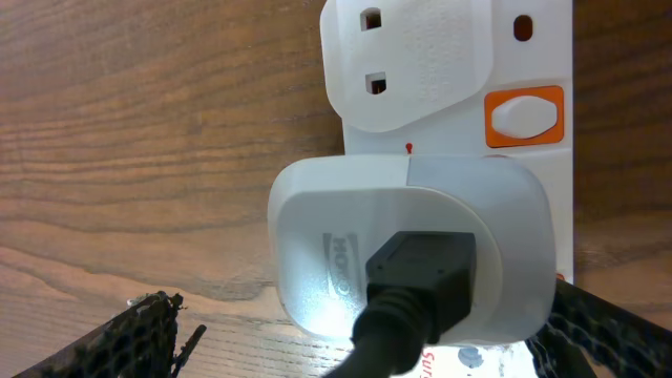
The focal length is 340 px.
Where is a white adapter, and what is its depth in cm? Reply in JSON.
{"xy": [448, 68], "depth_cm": 9.2}
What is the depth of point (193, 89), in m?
0.16
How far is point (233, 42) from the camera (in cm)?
14.7
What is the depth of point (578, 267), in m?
0.11
